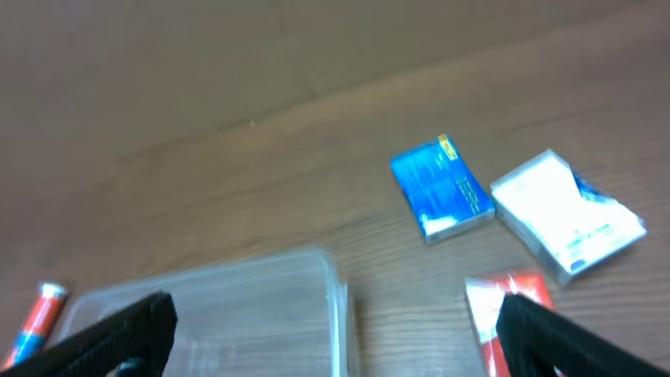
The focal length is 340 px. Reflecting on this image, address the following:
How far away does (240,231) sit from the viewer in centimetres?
50.3

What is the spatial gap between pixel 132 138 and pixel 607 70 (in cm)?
78.8

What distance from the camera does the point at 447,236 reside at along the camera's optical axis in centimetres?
39.0

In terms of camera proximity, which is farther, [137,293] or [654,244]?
[137,293]

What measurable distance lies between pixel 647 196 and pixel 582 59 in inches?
8.89

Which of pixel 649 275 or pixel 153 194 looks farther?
pixel 153 194

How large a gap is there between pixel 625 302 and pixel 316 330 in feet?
0.99

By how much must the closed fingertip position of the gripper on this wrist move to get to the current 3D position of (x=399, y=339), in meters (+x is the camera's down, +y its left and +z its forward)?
(0.124, -0.070, 0.256)

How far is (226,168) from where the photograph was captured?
592 mm

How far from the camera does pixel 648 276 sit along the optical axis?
31.1 cm

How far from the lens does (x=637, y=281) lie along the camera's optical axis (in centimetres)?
31.2

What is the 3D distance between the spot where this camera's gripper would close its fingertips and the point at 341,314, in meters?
0.24

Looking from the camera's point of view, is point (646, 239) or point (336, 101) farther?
point (336, 101)

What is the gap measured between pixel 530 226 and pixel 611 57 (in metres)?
0.31

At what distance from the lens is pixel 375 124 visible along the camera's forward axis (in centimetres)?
53.2

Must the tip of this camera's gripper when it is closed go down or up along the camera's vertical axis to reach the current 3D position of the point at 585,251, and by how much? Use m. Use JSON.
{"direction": "down", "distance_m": 0.023}

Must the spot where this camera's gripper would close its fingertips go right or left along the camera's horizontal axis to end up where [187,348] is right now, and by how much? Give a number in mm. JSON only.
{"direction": "left", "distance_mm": 181}

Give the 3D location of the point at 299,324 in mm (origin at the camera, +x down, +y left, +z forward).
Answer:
(159, 37, 394)

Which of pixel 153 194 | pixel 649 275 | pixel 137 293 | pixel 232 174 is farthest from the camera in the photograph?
pixel 153 194

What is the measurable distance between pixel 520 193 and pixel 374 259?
0.578 feet

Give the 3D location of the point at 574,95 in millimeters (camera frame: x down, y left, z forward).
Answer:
(-120, -318, 441)

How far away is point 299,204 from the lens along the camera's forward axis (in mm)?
493

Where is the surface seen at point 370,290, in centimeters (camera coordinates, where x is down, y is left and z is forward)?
(11.9, -4.4, 39.0)

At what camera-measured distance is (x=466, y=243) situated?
38.3cm

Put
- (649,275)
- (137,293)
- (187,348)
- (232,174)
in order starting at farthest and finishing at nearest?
(232,174), (187,348), (137,293), (649,275)

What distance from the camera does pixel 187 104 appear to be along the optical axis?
60.3 cm

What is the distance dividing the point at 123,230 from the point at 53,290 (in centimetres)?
12.7
